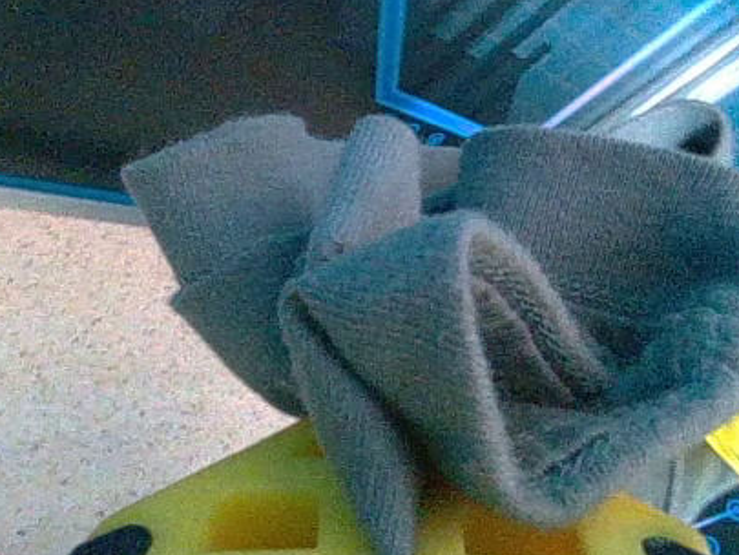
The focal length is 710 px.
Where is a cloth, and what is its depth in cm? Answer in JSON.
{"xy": [528, 314], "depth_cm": 7.2}
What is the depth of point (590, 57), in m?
0.606
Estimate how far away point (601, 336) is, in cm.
8.0
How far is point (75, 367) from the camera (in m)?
0.389
